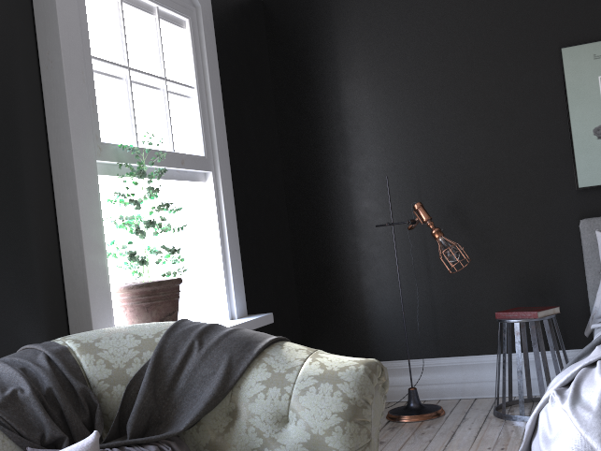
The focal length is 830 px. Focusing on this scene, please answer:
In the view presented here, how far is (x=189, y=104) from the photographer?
5334 millimetres

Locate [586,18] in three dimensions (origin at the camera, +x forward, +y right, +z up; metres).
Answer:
(6.23, 2.13, 1.54)

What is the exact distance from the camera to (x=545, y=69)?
20.8 feet

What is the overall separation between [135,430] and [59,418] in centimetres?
24

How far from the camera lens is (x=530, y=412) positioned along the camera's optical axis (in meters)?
5.84

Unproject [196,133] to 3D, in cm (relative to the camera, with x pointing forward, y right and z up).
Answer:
(539, -68, 60)

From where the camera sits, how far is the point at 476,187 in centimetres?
652

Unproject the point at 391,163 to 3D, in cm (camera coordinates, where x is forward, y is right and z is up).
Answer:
(674, 73, 50)

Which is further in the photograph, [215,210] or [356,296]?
[356,296]

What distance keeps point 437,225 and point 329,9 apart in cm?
200

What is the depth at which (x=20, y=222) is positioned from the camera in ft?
12.3

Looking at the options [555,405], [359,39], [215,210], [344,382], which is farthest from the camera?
[359,39]

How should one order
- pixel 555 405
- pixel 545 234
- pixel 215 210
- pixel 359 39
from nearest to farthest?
pixel 555 405, pixel 215 210, pixel 545 234, pixel 359 39

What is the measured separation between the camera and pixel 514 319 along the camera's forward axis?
573cm

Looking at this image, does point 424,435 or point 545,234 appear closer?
point 424,435

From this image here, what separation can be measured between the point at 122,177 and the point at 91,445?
2254mm

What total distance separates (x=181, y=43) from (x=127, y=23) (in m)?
0.67

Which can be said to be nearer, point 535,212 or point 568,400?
point 568,400

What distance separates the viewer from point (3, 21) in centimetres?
380

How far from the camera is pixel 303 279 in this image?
7008mm

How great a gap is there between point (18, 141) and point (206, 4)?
225 centimetres

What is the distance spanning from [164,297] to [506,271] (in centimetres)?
316

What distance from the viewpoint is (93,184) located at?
13.4ft
